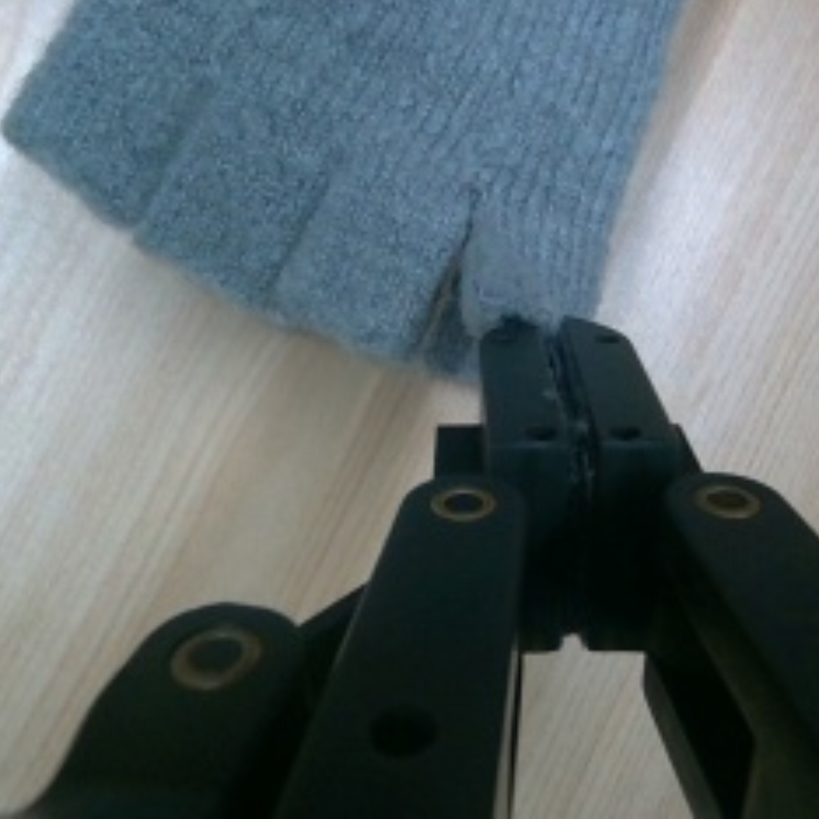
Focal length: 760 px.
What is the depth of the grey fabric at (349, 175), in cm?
12.6
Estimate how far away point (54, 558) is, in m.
0.143
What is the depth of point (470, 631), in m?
0.060
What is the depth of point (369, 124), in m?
0.125
